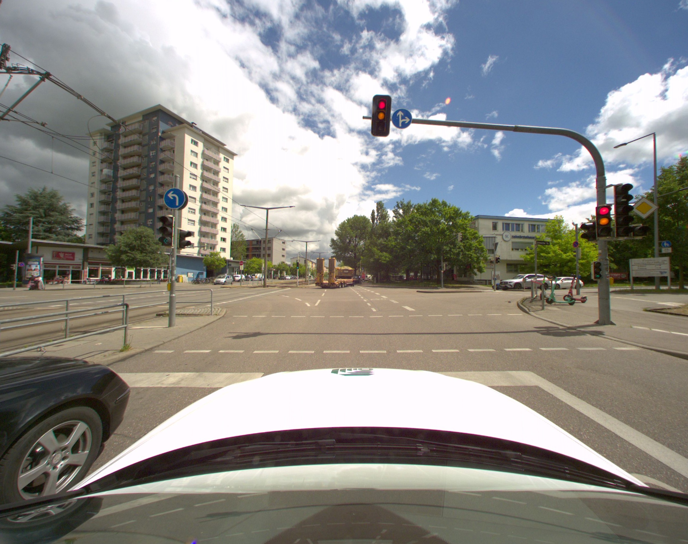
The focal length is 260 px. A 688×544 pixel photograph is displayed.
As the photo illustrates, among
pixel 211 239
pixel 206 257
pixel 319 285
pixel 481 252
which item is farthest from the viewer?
pixel 211 239

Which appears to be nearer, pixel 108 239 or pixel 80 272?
pixel 80 272

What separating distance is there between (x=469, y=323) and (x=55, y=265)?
5828 cm

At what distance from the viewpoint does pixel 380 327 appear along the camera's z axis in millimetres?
7193

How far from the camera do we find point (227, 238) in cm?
7155

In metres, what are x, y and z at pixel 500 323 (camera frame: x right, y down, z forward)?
(4.37, 1.50, 7.42)

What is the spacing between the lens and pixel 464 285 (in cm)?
3697

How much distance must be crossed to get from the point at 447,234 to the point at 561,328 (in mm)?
27454

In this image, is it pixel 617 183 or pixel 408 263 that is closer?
pixel 617 183

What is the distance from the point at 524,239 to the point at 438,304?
122 ft

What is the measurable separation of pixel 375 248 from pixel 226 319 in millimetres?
43218

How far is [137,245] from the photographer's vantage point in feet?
130

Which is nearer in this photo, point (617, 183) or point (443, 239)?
point (617, 183)

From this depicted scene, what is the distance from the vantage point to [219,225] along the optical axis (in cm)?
6905

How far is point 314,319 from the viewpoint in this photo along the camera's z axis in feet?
28.2

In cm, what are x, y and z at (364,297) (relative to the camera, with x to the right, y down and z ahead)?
(101, 174, 1657)

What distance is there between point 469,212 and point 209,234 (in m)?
60.2

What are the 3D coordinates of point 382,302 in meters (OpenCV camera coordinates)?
(1.77, 1.66, 13.51)

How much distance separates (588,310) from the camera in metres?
9.05

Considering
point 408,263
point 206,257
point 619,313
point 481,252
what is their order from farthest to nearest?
point 206,257 > point 481,252 > point 408,263 > point 619,313

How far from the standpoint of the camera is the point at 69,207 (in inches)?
2177

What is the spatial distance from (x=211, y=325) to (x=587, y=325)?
1038 centimetres

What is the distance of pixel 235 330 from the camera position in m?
6.89
